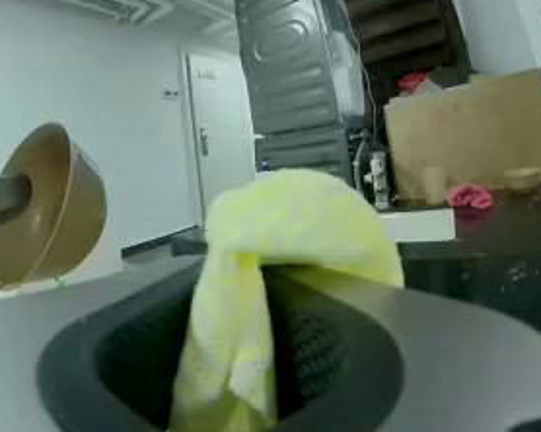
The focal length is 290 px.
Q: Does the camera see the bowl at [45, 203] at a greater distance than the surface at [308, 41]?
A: nope
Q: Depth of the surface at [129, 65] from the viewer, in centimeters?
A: The surface at [129, 65] sits about 224 cm away.
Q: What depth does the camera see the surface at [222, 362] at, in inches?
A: Roughly 4 in.
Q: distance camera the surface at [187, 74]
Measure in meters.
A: It's 2.77 m away.
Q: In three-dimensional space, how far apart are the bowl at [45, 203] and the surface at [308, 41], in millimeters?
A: Estimated: 1327 mm.
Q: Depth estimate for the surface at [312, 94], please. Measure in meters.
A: About 1.27 m.
